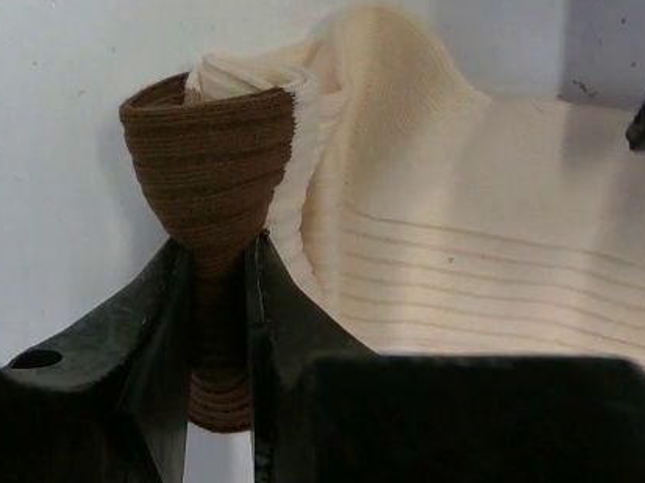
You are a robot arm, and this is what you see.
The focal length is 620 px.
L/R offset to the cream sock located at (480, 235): Right: 0.071 m
